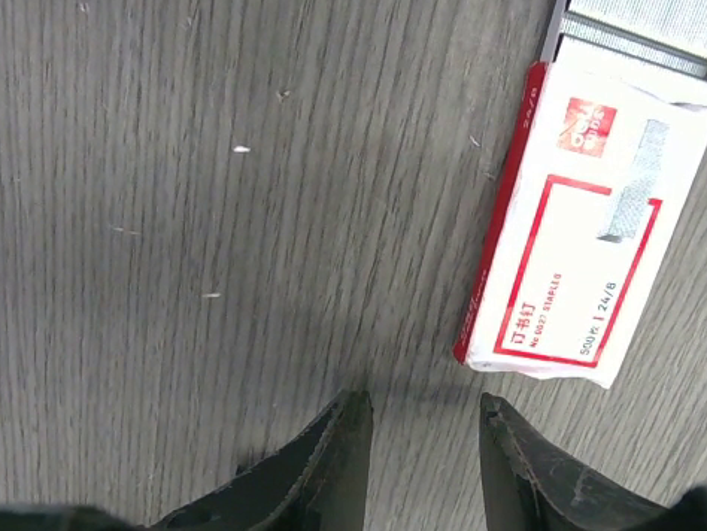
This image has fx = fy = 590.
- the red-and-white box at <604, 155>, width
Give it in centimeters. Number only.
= 4.0
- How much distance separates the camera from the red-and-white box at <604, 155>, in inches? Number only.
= 4.8
